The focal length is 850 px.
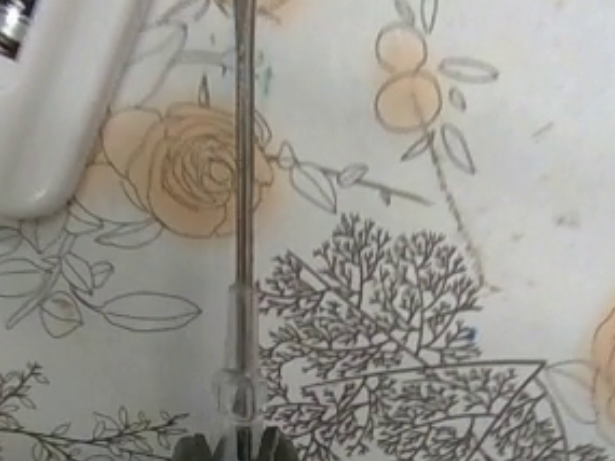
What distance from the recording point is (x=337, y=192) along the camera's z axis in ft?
0.563

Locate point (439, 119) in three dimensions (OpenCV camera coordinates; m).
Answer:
(0.025, -0.021, 0.170)

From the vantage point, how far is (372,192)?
6.76 inches

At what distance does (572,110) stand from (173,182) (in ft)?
0.257

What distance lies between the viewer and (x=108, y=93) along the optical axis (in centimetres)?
16.1

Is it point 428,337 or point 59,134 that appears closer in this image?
point 59,134

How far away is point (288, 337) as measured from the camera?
174 millimetres

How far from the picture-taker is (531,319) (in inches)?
6.85

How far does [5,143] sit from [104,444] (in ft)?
0.221

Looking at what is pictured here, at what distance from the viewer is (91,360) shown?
174 millimetres

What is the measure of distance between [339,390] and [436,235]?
0.037 metres

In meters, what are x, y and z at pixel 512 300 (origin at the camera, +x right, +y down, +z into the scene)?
(0.041, 0.015, 0.174)

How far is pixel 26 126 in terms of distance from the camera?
15.1cm

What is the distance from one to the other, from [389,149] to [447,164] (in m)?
0.012

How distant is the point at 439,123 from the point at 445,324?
0.040 meters

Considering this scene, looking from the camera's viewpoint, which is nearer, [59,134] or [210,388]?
[59,134]

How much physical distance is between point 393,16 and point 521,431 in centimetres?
8.7

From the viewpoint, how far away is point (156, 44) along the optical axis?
169 mm

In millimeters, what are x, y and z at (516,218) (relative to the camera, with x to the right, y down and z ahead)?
(41, -2, 172)

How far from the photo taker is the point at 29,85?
0.149 m
